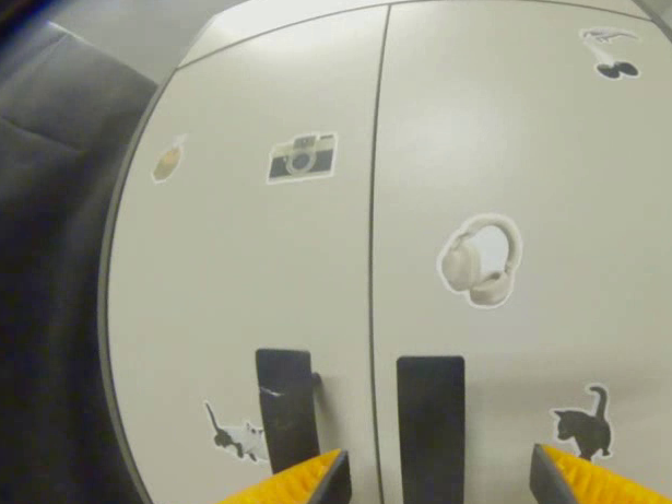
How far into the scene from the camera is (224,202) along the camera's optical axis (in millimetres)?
252

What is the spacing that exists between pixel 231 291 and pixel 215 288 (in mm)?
15

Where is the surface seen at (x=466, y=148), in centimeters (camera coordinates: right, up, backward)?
(7.2, 7.3, -19.2)

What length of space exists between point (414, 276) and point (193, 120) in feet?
0.89

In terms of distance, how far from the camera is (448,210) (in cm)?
18.7

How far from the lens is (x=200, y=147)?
0.921 ft

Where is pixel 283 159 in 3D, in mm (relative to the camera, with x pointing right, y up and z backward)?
(-40, 74, -240)

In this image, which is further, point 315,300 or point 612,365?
point 315,300

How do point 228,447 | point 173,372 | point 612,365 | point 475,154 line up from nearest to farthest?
point 612,365, point 475,154, point 228,447, point 173,372

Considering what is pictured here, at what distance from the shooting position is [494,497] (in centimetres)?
13.9

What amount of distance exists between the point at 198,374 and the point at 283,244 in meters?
0.13

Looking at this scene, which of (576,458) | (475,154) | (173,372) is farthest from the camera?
(173,372)

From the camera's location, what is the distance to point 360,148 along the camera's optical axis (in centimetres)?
21.9

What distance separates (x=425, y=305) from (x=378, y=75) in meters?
0.19

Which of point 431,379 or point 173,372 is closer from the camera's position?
point 431,379

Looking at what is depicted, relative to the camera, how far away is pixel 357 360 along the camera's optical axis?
188 millimetres

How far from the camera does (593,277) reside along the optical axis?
0.15m

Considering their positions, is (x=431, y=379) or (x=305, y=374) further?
(x=305, y=374)

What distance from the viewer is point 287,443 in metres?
0.16

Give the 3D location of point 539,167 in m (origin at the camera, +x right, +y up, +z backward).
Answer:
(0.111, 0.060, -0.172)

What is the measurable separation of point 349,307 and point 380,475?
4.60 inches

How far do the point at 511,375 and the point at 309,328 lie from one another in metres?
0.12

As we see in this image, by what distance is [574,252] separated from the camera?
0.505 ft
